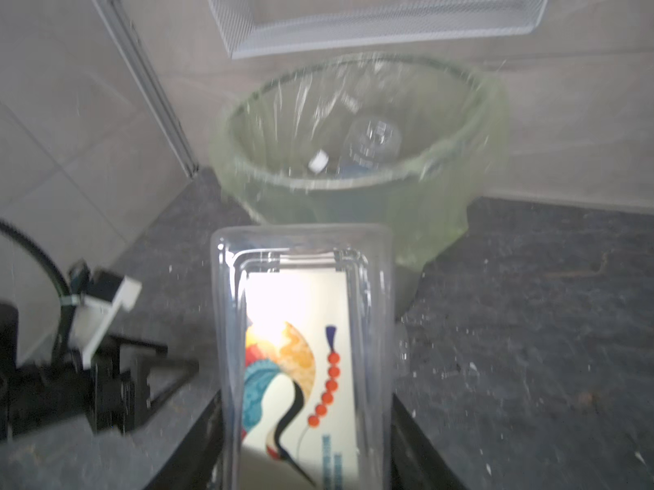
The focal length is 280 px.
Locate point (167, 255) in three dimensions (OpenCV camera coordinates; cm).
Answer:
(-35.4, 2.1, 58.4)

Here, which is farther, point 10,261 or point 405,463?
point 10,261

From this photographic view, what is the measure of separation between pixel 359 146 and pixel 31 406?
0.463 m

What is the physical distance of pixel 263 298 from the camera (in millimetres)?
73

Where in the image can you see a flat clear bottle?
(303, 339)

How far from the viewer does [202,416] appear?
0.239 feet

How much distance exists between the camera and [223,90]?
2.089 feet

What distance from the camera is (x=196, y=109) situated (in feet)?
2.294

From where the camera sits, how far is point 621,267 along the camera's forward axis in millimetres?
452

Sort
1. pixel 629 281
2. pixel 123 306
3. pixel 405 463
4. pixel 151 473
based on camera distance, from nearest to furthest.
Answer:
1. pixel 405 463
2. pixel 123 306
3. pixel 151 473
4. pixel 629 281

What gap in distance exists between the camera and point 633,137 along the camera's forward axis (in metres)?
0.471

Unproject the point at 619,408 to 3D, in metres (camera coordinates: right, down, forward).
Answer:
(0.336, 0.177, 0.341)

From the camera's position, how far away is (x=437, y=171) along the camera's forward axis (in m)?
0.200

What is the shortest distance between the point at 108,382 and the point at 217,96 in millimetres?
615

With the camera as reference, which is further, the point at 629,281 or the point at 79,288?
the point at 629,281

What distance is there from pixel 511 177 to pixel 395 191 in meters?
0.493

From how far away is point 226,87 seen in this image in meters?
0.629

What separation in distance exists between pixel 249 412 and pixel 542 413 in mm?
416
